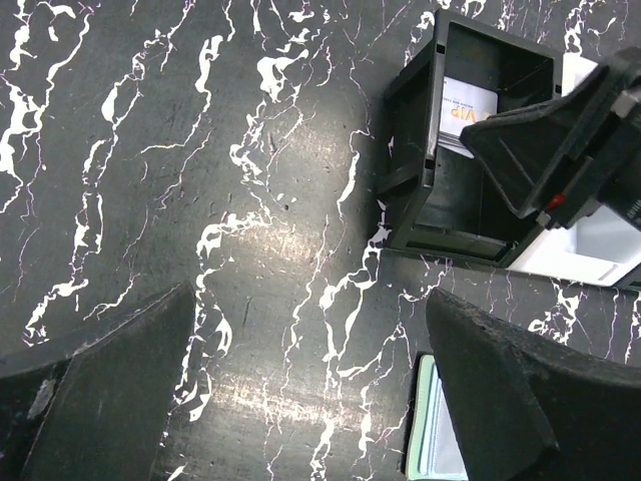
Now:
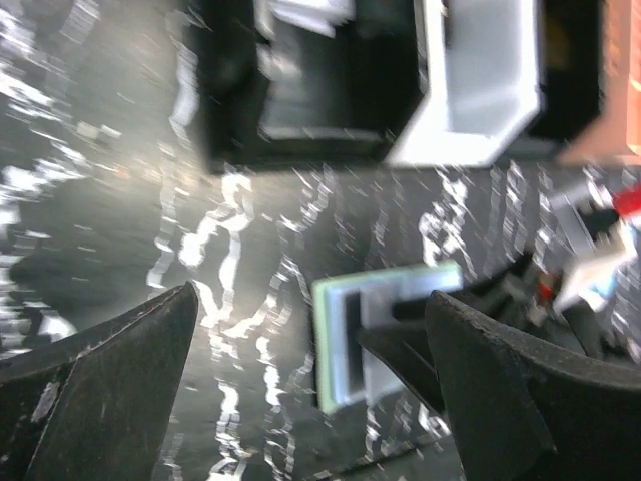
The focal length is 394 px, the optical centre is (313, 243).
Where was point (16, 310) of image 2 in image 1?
[200, 306]
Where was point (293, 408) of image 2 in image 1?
[379, 462]
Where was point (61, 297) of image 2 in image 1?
[232, 307]
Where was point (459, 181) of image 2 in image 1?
[576, 296]
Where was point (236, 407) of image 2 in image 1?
[330, 439]
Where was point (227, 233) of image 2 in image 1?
[358, 291]
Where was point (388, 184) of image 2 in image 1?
[503, 284]
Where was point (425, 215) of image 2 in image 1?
[536, 322]
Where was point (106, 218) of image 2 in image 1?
[276, 259]
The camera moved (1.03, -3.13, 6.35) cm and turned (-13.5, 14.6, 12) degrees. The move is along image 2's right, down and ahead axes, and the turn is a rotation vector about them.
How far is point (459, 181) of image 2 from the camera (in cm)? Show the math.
In image 1: (576, 296)
Lens distortion: small
With the camera's turn undone = (576, 296) rotated by (13.5, -14.6, -12) degrees = (447, 162)
Disparity in y = 162 - 181 = -19 px
Pixels from centre = 162 - 243 = -81 px
Depth = (focal length * move down - pixels from centre * move ahead) / disparity = (394 * (-3.13) - (-81) * 6.35) / (-19) = (-1233.22 - (-514.35)) / (-19) = -718.87 / (-19) = 37.8 cm
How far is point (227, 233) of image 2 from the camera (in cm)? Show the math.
In image 1: (358, 291)
Lens distortion: small
With the camera's turn undone = (358, 291) rotated by (13.5, -14.6, -12) degrees = (257, 198)
Disparity in y = 198 - 233 = -35 px
Pixels from centre = 198 - 243 = -45 px
Depth = (focal length * move down - pixels from centre * move ahead) / disparity = (394 * (-3.13) - (-45) * 6.35) / (-35) = (-1233.22 - (-285.75)) / (-35) = -947.47 / (-35) = 27.1 cm
